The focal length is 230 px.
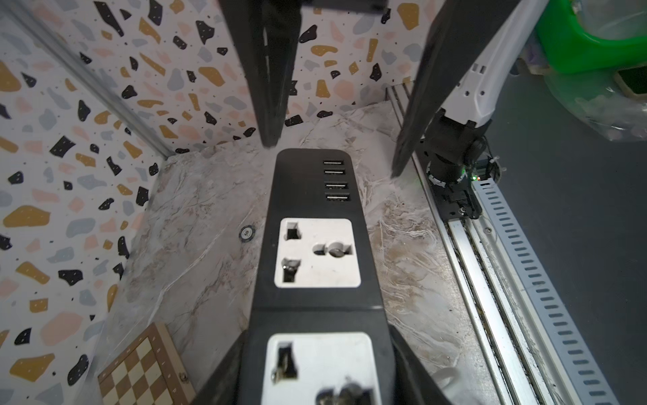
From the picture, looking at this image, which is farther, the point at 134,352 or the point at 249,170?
the point at 249,170

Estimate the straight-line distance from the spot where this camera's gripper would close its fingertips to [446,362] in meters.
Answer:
0.349

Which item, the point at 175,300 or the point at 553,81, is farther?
the point at 553,81

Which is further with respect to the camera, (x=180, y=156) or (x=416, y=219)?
(x=180, y=156)

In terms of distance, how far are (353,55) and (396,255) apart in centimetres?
47.4

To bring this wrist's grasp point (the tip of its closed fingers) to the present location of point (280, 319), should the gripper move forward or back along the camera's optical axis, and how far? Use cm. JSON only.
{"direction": "back", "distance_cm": 2.6}

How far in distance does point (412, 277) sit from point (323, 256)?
1.220 feet

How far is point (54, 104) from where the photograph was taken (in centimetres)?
49.8

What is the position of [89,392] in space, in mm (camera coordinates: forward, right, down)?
(439, -449, 330)

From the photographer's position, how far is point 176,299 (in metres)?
0.486

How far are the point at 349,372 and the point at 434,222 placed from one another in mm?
440

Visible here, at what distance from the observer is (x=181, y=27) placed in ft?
1.661

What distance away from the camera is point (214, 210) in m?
0.582

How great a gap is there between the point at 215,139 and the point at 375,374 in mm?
798

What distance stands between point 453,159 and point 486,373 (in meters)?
0.306

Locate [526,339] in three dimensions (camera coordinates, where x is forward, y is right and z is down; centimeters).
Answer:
(33.1, 30.4, 17.6)

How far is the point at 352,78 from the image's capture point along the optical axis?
2.032 ft

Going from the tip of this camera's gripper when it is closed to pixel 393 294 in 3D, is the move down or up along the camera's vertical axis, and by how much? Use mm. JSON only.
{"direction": "down", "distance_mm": 87}

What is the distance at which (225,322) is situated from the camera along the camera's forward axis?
0.439 metres

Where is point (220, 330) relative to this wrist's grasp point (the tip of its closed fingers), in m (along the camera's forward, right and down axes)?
(0.339, -0.190, 0.164)

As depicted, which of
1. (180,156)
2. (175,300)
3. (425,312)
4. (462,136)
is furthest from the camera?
(180,156)

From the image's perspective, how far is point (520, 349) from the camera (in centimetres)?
32.9

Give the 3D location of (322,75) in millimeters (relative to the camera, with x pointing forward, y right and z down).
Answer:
(604, 7, -337)

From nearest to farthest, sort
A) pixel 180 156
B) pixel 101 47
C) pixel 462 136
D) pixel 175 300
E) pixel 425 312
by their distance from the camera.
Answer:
pixel 462 136 → pixel 425 312 → pixel 175 300 → pixel 101 47 → pixel 180 156

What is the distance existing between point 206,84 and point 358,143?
1.403 ft

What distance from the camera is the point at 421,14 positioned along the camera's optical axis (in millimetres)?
517

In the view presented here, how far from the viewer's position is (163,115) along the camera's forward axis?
2.148ft
